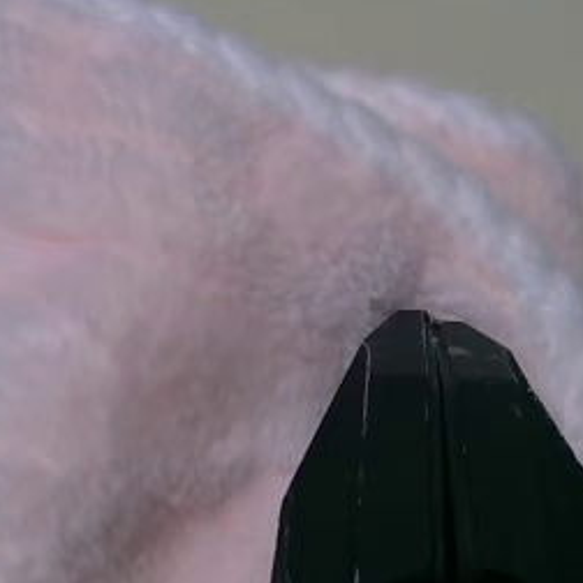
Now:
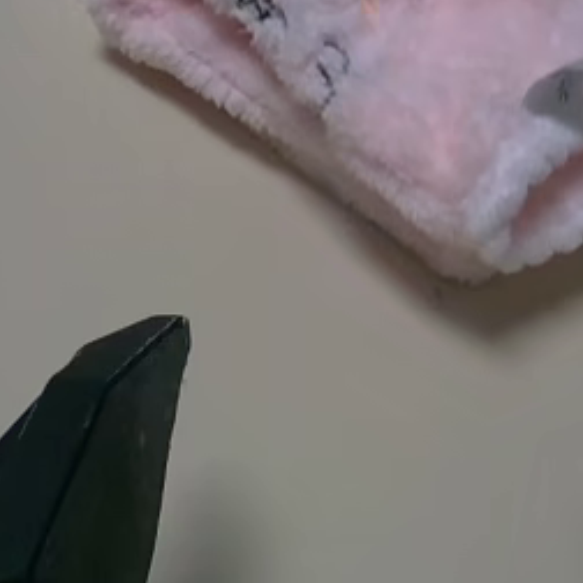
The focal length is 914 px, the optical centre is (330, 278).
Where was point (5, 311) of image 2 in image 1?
out of view
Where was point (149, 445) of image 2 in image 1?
on the gripper
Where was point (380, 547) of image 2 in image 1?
out of view
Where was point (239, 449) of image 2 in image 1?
out of view
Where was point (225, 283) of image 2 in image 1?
out of view
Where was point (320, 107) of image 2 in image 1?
out of view
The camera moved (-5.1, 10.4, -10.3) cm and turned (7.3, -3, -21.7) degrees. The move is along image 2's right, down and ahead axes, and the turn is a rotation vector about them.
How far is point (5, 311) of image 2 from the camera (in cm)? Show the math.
Match in image 1: out of view, so can't triangulate
Depth by eye ≈ 16.1 cm
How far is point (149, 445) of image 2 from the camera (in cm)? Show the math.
Match in image 1: it moves with the camera, so can't triangulate
Depth by eye ≈ 10.8 cm
